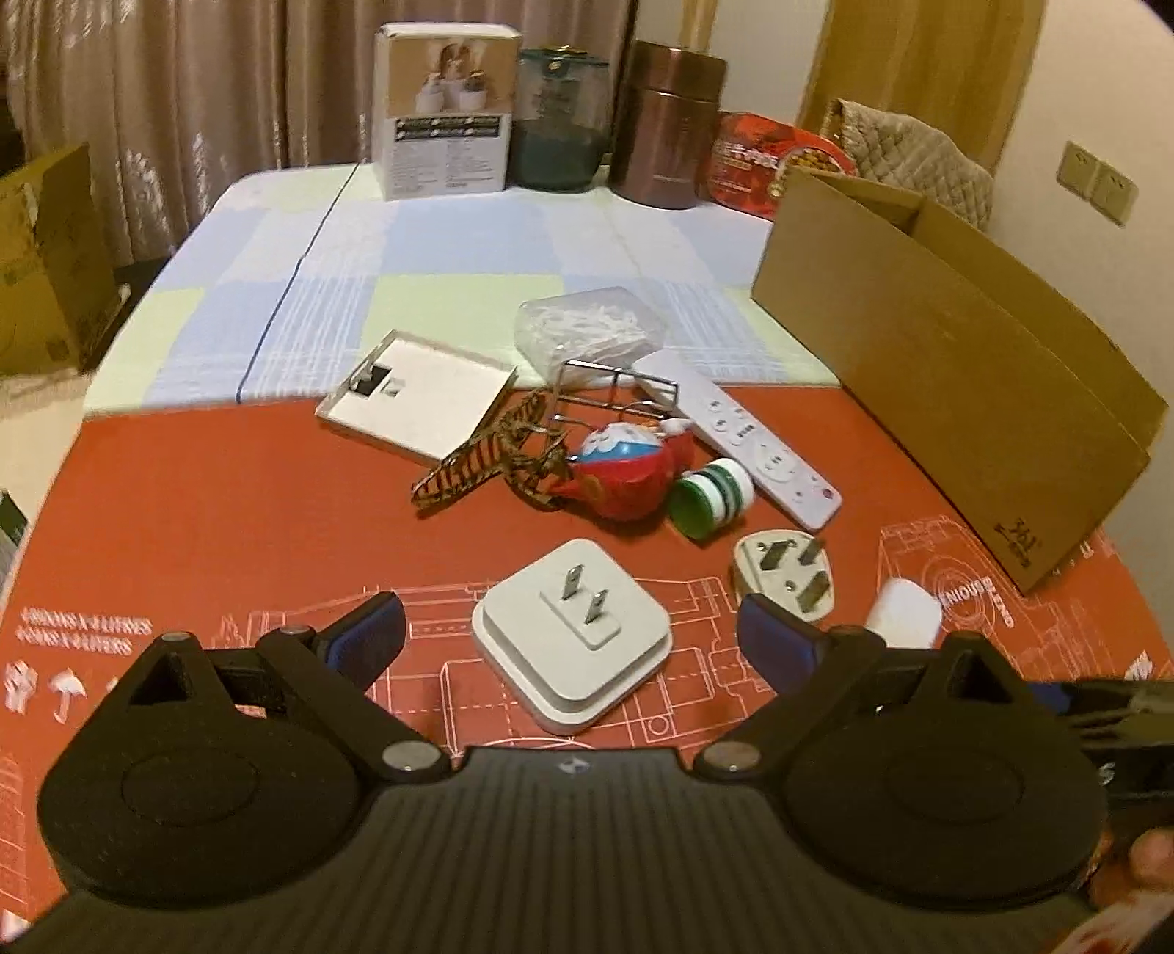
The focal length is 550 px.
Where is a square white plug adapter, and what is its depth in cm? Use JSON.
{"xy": [572, 634], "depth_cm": 19.0}
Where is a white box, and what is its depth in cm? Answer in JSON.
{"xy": [442, 111], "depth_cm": 45.0}
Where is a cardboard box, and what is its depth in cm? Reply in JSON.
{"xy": [992, 379], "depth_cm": 25.6}
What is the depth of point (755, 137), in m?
0.563
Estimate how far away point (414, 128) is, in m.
0.453
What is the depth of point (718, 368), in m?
0.363
